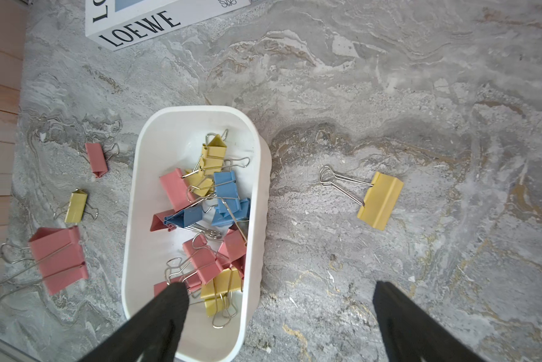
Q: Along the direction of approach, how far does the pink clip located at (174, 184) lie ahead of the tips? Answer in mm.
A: Approx. 168 millimetres.
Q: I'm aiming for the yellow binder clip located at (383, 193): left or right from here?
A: The answer is right.
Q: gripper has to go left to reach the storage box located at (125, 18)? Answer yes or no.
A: Yes.
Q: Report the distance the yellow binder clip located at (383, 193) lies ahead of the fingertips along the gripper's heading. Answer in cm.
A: Still 12 centimetres.
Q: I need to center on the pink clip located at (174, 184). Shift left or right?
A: Pretty sure it's left.
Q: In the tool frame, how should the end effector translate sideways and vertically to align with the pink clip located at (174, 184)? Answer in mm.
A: Go 140 millimetres left and 40 millimetres down.
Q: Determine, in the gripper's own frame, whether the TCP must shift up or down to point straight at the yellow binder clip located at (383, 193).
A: Shift down.
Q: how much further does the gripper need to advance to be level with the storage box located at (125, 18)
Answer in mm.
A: About 303 millimetres, forward only.
